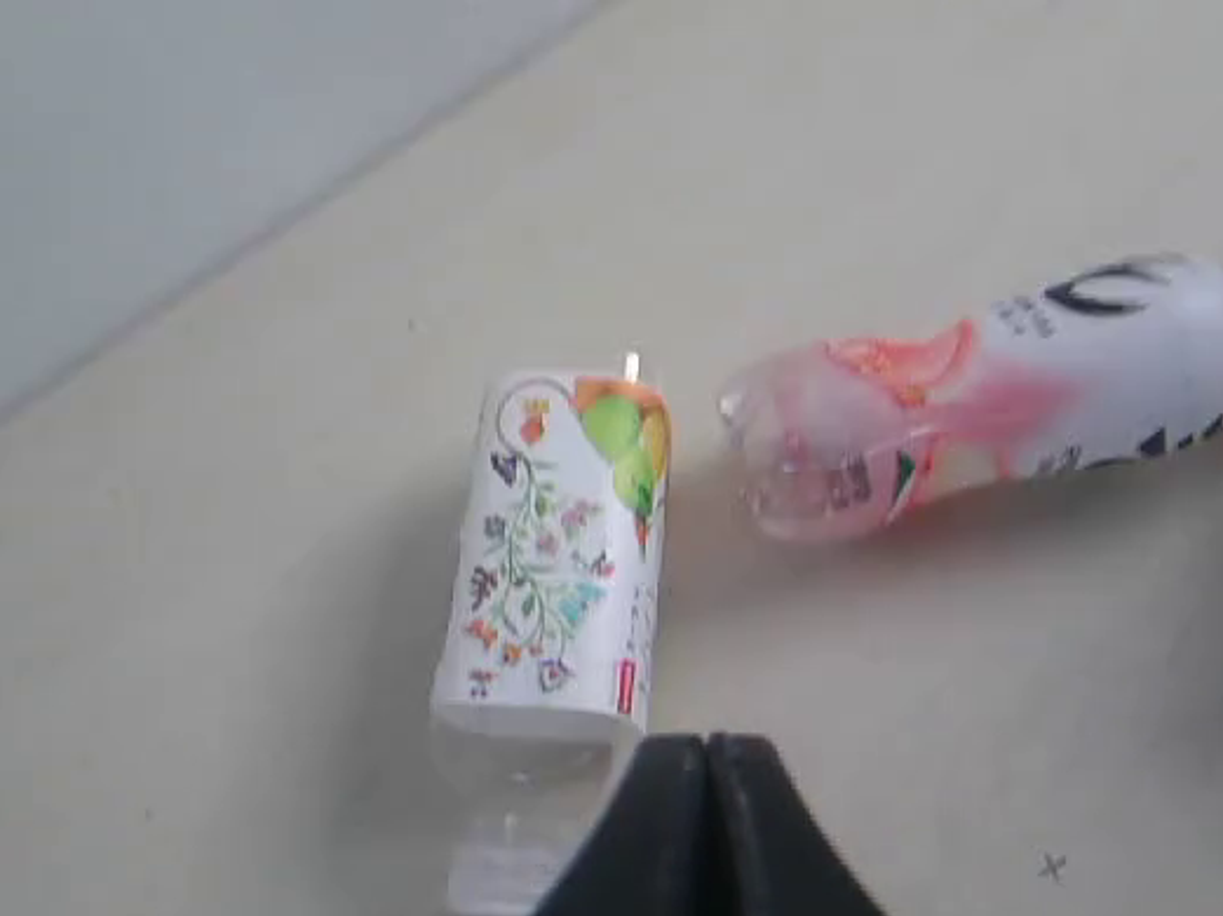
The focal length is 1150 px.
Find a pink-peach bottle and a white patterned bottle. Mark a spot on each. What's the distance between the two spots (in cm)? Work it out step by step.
Pink-peach bottle: at (1015, 400), depth ≈ 35.7 cm
White patterned bottle: at (555, 583), depth ≈ 34.1 cm
Offset in the image plane ≈ 15.1 cm
Depth offset = 35.7 - 34.1 = 1.6 cm
Total distance = sqrt(offset in the image plane^2 + depth offset^2) = sqrt(15.1^2 + 1.6^2) = 15.2 cm
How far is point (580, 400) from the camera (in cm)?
36.5
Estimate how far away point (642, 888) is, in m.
0.085
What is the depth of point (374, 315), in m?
0.461
